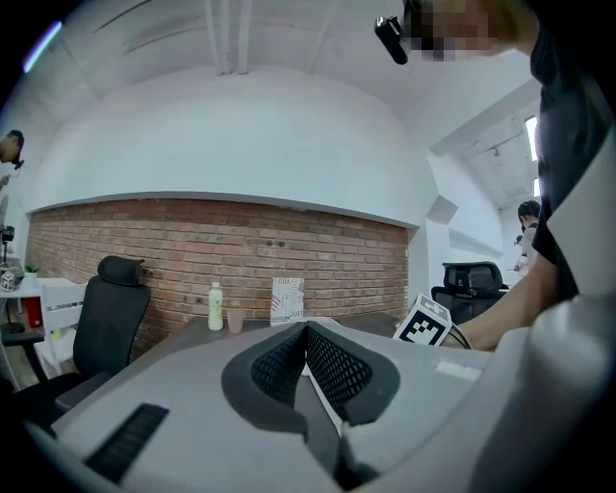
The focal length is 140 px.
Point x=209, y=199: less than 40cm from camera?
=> no
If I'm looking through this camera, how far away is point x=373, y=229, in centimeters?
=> approx. 107.6cm
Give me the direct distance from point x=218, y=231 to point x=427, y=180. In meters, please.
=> approx. 1.604m
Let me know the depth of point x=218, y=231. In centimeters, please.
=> approx. 78.9cm
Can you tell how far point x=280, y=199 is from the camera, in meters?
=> approx. 0.784m
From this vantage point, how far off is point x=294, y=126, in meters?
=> approx. 0.855m
